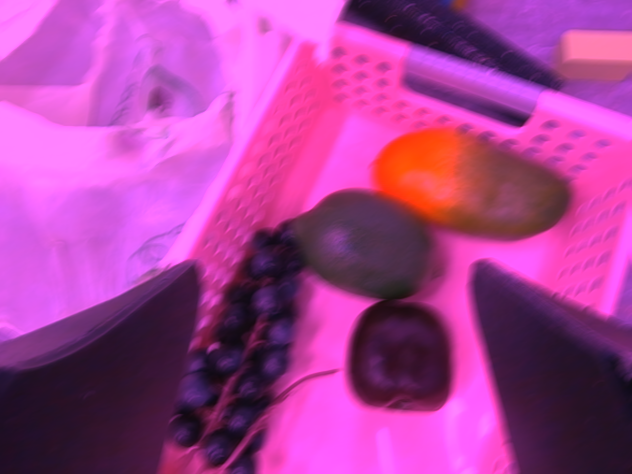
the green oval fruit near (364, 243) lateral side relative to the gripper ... Right
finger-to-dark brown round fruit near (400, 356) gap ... 4.6 inches
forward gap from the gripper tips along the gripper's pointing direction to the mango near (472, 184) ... 4.2 inches
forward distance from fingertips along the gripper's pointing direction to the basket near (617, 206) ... 3.2 inches
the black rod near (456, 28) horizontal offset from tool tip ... 3.2 inches to the right
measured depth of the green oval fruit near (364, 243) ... 10.1 inches
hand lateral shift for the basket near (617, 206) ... 6.0 inches to the right
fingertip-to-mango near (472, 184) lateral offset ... 3.1 inches to the right
